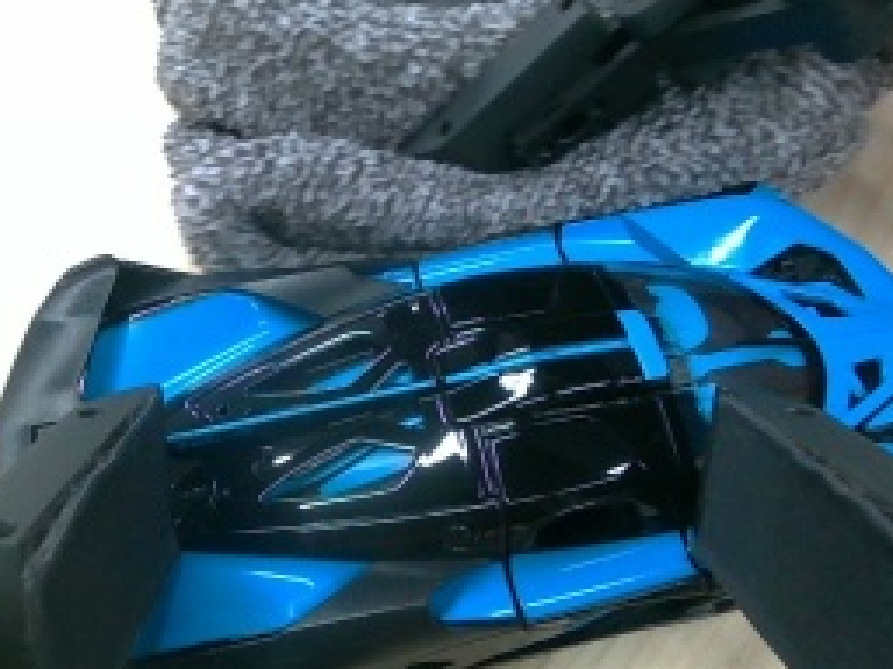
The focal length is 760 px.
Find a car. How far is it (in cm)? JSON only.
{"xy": [437, 412], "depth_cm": 10.7}
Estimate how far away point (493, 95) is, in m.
0.124
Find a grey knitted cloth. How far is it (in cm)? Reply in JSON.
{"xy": [315, 57], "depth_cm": 12.8}
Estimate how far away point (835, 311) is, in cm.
12.1
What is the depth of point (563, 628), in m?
0.106
